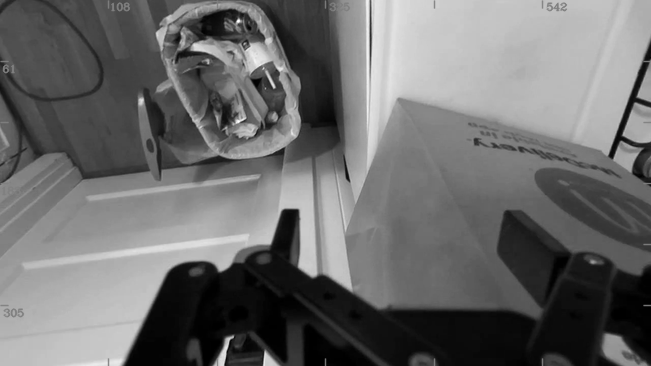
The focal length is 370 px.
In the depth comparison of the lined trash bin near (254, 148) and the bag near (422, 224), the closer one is the bag.
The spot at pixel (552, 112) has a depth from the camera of 467 millimeters.
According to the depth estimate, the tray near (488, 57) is 426 millimeters from the camera.
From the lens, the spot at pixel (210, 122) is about 933 millimeters away.
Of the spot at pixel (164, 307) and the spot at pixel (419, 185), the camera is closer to the spot at pixel (164, 307).
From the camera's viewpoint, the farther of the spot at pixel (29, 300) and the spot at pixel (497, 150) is the spot at pixel (29, 300).
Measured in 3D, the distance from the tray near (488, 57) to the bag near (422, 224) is 247 millimeters.
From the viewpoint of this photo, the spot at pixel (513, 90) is 448 millimeters away.
